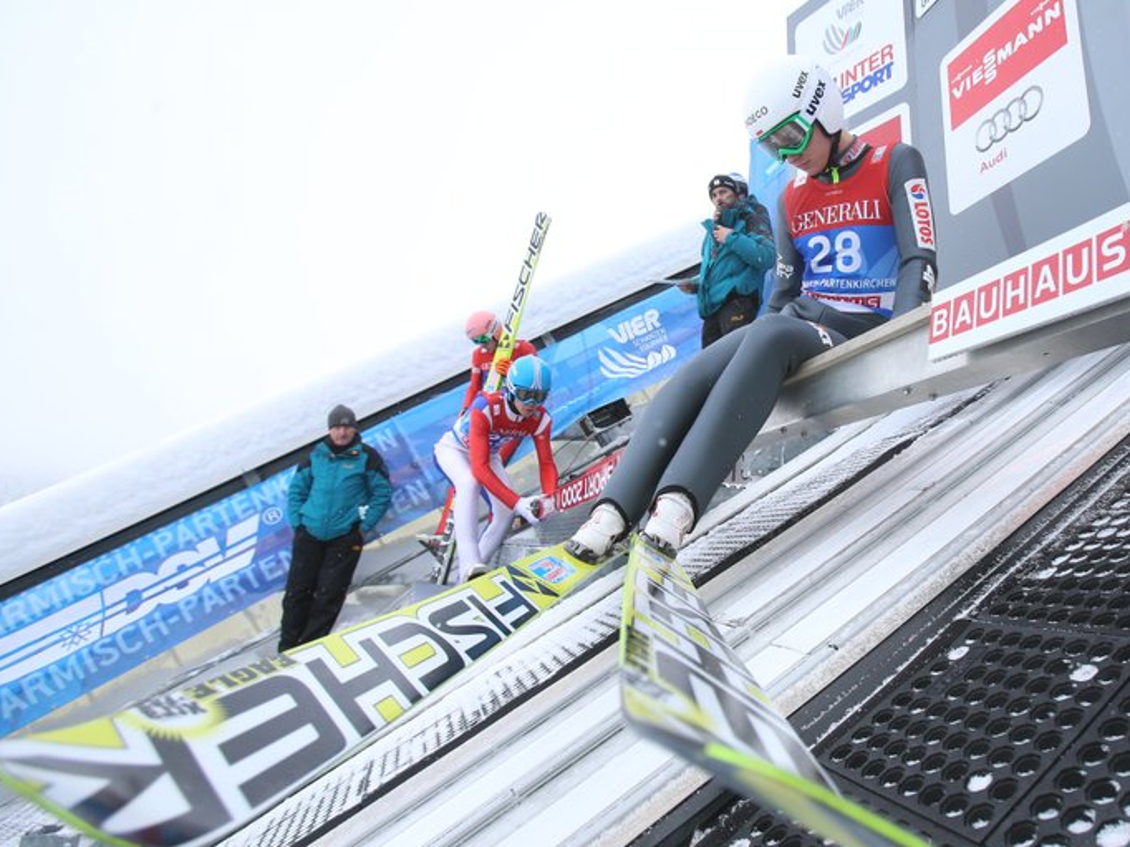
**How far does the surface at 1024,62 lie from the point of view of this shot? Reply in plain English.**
In camera coordinates, the surface at 1024,62 has a depth of 3.80 m.

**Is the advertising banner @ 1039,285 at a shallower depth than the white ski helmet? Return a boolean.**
True

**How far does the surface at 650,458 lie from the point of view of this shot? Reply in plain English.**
The estimated depth of the surface at 650,458 from the camera is 2.19 m.

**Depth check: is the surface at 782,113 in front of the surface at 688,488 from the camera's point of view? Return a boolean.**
False

